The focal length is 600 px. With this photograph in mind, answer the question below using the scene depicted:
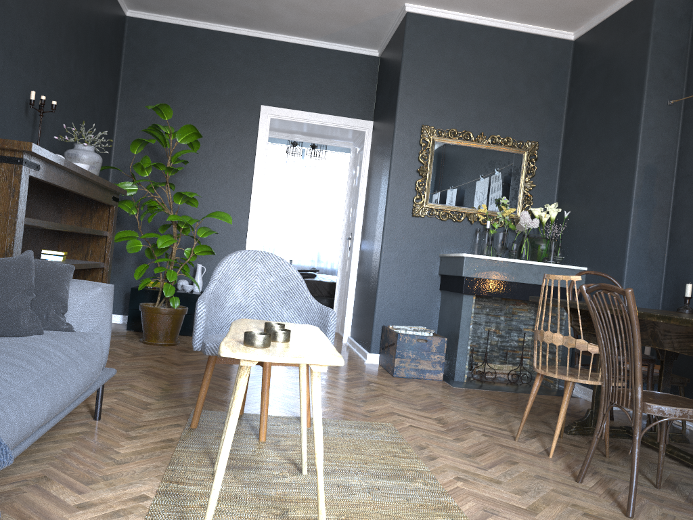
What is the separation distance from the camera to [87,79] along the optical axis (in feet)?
15.8

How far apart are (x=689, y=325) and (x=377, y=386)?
87.3 inches

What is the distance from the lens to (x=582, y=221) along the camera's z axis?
15.7ft

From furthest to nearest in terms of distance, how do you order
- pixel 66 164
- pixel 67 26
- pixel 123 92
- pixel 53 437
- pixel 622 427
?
pixel 123 92 → pixel 67 26 → pixel 622 427 → pixel 66 164 → pixel 53 437

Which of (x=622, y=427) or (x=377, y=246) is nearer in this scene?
(x=622, y=427)

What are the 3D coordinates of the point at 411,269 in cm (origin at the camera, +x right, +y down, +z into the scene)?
(54, 0, 506)

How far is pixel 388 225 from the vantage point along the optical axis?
502cm

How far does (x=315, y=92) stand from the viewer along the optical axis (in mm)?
6047

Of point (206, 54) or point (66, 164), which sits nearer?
point (66, 164)

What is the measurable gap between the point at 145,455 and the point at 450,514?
1.12 metres

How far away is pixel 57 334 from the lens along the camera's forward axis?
2210 millimetres

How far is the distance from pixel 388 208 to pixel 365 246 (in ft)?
2.67

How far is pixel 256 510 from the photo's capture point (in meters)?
1.84

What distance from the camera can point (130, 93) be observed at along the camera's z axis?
5.79 m

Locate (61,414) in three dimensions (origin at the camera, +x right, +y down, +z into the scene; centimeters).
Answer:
(-90, 46, 190)

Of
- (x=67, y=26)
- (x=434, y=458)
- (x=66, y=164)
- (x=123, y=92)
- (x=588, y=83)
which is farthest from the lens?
(x=123, y=92)

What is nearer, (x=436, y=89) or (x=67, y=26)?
(x=67, y=26)

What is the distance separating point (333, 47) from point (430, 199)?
210cm

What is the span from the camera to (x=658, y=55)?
415cm

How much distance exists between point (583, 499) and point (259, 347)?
149 cm

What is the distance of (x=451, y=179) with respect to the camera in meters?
5.07

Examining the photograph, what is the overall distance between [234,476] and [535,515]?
1.05m

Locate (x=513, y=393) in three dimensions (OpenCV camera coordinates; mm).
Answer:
(1198, 891, 4308)
